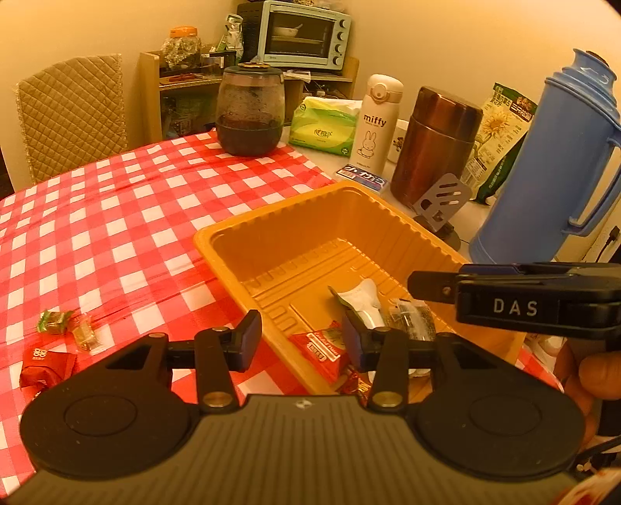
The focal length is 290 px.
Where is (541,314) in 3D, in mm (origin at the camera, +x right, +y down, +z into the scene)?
(95, 28, 83)

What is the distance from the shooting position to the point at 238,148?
48.4 cm

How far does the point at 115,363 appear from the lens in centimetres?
6.9

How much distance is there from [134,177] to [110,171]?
0.233 feet

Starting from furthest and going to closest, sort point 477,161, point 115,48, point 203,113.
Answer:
point 203,113, point 115,48, point 477,161

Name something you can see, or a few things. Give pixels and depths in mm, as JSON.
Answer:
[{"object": "checked-cloth worktop", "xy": [117, 233], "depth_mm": 315}, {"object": "crinkly red wrapped snack", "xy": [324, 350], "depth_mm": 208}]

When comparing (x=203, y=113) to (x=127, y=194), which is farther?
(x=203, y=113)

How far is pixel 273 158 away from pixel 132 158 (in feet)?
0.891

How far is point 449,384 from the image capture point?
0.060m

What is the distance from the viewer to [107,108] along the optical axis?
787mm

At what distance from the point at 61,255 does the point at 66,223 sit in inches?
2.53

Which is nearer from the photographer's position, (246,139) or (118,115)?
(246,139)

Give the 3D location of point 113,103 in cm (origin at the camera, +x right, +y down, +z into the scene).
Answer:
(-68.4, -51.4, 79.3)

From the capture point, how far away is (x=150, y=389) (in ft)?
0.191

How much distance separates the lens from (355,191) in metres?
0.345

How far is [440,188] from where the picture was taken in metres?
0.373

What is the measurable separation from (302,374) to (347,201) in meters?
0.232

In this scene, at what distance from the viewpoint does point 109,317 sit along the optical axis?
0.758ft
